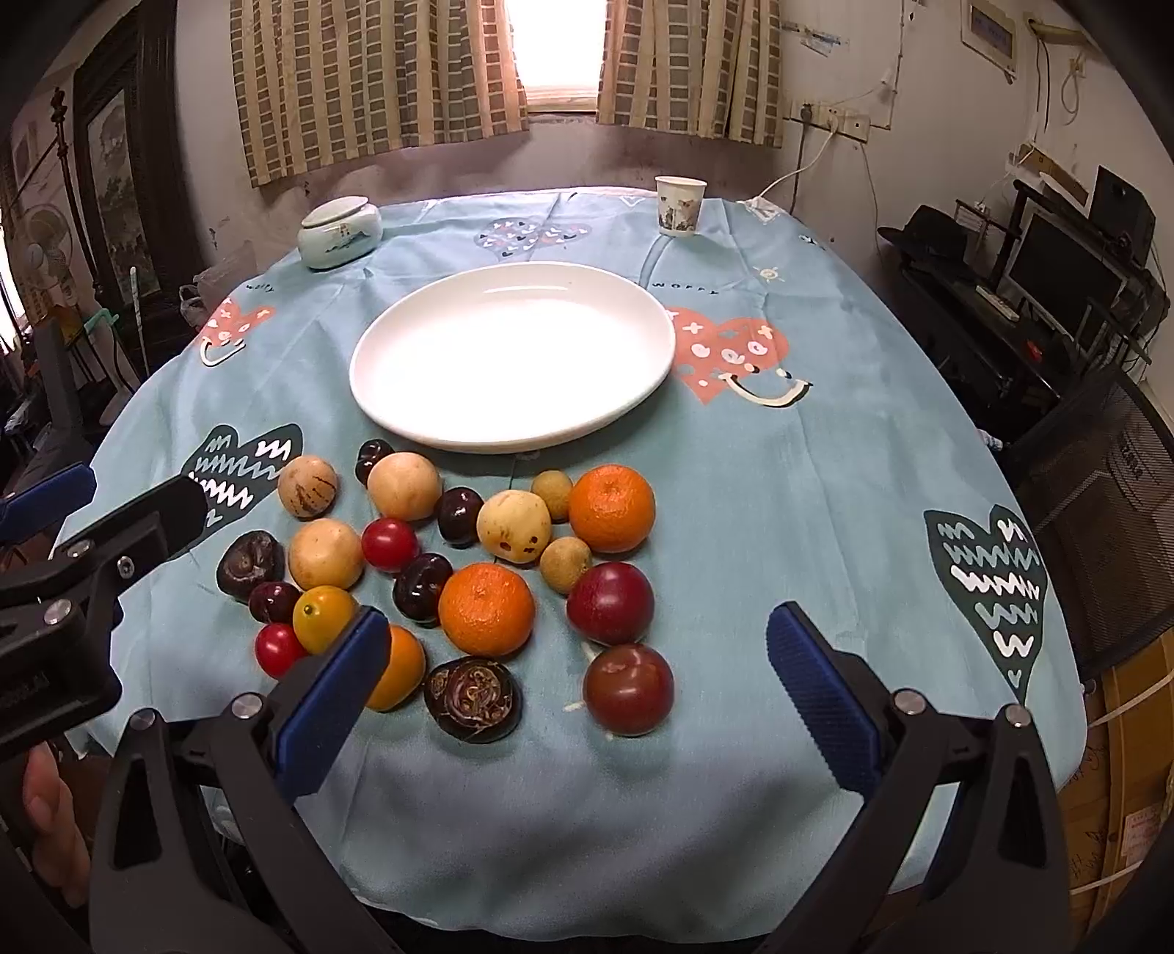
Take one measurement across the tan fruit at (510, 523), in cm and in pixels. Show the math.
True span: about 3.8 cm
Opposite edges: (479, 513), (550, 537)
Apparent span = sqrt((550 - 479)^2 + (537 - 513)^2) = 75 px
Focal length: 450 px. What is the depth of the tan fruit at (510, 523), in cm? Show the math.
Distance = focal length * true span / apparent span = 450 * 3.8 / 75 = 22.8 cm
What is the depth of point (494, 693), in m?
0.18
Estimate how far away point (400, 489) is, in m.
0.24
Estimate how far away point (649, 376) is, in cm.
31.1
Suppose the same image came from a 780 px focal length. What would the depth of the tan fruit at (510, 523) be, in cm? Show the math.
Distance = focal length * true span / apparent span = 780 * 3.8 / 75 = 39.5 cm
